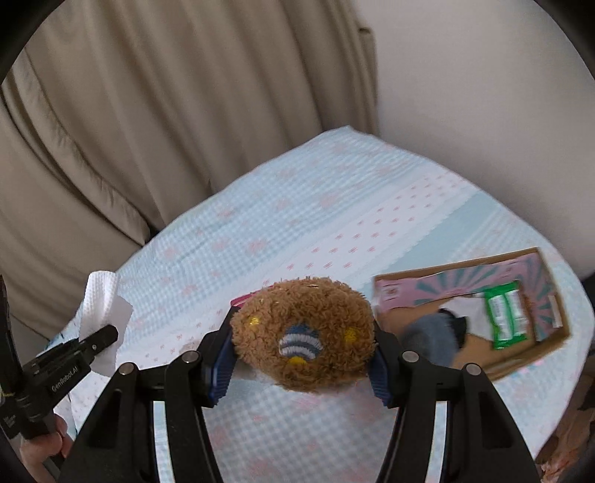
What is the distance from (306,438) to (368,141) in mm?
816

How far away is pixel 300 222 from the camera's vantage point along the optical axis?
550 mm

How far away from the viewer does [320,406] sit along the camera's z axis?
0.302m

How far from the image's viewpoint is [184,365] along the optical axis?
0.222ft

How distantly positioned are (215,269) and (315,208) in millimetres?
292

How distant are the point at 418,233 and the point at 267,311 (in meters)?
0.444

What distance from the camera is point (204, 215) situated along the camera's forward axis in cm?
62.1

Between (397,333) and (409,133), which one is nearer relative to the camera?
(397,333)

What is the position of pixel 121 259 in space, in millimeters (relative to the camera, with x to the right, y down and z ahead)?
(-698, 21, 710)

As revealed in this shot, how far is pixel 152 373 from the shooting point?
0.215 ft

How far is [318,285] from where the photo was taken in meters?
0.099

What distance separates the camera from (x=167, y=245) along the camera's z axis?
1.969 ft

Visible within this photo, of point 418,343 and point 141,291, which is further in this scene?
point 141,291

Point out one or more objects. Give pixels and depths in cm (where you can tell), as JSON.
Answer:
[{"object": "box", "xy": [521, 357]}, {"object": "green packet", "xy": [506, 316]}, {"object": "brown plush toy", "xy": [301, 331], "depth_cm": 8.6}, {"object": "white cloth", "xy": [102, 305]}]

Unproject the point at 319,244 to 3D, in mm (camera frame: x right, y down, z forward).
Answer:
(47, -22, 497)

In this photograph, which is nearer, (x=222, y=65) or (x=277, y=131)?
(x=222, y=65)

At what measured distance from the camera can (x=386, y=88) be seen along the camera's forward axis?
2.147 ft

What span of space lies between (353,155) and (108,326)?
710mm
